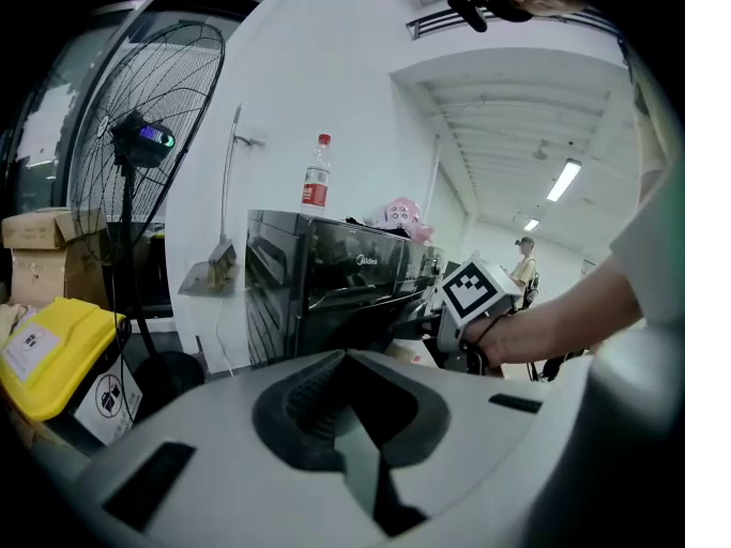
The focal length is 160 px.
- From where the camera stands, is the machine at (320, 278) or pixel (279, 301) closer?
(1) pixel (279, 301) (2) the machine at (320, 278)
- 2
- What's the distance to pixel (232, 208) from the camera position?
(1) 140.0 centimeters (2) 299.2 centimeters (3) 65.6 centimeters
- 3
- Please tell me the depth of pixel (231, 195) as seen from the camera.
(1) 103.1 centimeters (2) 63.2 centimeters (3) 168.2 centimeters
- 2
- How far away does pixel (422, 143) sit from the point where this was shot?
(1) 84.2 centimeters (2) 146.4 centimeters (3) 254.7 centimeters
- 2
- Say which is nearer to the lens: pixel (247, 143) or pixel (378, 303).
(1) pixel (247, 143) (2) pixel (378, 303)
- 2
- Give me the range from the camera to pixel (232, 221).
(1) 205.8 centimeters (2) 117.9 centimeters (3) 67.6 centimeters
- 3
